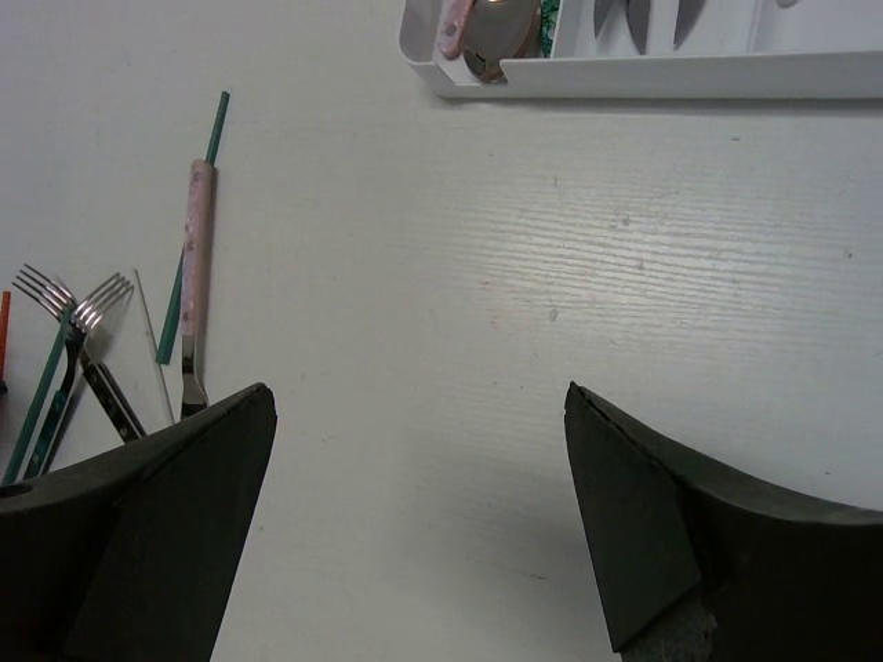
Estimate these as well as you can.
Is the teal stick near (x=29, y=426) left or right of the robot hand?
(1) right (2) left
2
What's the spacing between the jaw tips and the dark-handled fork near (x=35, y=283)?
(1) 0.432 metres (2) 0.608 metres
1
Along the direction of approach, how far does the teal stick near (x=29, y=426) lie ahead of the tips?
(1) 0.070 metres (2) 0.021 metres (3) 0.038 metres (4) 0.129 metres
4
